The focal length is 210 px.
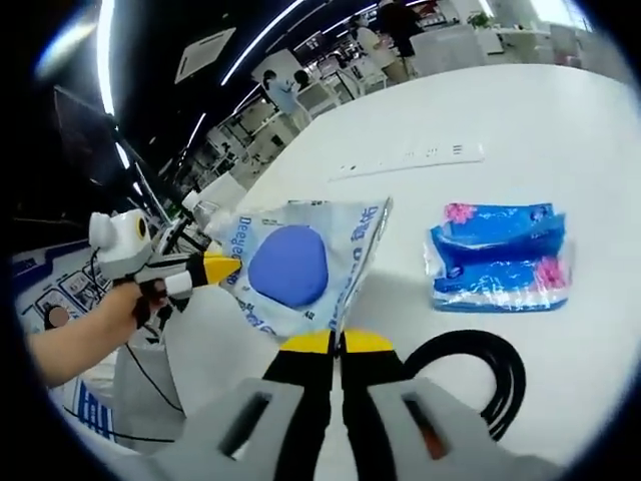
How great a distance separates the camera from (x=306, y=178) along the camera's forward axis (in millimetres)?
492

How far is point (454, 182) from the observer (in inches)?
8.96

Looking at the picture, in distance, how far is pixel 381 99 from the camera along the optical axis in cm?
61.9

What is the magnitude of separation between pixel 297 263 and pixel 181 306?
535 millimetres

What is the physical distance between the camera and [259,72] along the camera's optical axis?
3.893 m

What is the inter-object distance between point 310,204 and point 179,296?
0.184 meters

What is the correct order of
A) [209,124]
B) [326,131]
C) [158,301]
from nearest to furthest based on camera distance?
[158,301] → [326,131] → [209,124]

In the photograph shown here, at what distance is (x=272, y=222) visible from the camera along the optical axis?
0.740 feet

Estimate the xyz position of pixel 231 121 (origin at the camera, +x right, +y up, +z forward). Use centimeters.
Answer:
(-250.9, 288.1, 437.6)

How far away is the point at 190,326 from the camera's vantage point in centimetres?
39.4

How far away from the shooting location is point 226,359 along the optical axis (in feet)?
0.846

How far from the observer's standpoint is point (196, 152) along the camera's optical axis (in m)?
4.389

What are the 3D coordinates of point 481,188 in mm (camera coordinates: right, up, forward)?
(176, 54, 197)

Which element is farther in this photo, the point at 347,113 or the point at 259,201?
the point at 347,113

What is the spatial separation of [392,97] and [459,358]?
2.380 ft

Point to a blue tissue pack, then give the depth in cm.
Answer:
(501, 256), 13.2 cm

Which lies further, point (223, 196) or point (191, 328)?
point (223, 196)

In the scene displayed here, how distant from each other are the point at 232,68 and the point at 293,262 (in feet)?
17.682
